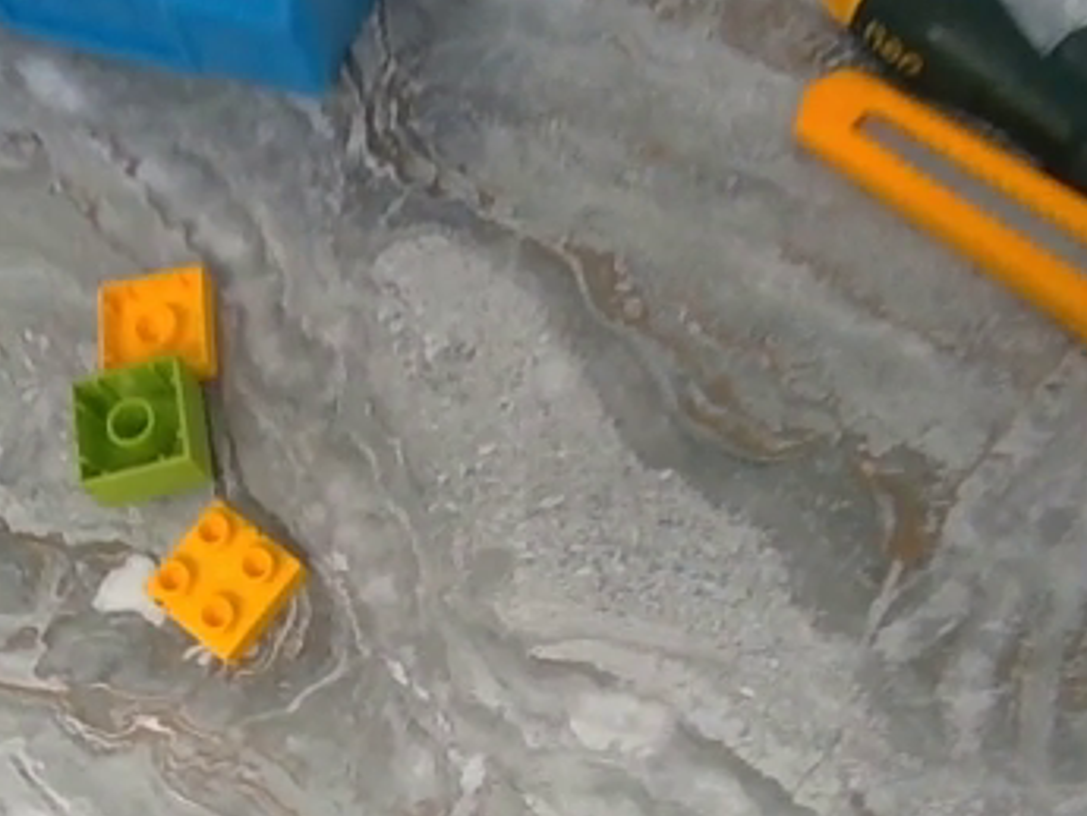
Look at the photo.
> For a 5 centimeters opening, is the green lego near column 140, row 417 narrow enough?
yes
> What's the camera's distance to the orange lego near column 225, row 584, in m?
0.319
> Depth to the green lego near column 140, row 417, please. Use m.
0.334
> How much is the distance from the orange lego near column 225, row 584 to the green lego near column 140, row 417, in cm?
5.3
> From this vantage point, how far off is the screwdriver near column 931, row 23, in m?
0.314
